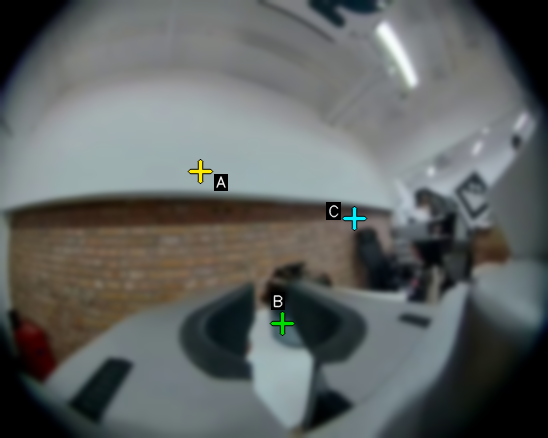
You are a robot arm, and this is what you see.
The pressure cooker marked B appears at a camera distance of 36 cm.
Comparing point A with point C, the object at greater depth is point C.
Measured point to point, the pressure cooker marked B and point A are 78 cm apart.
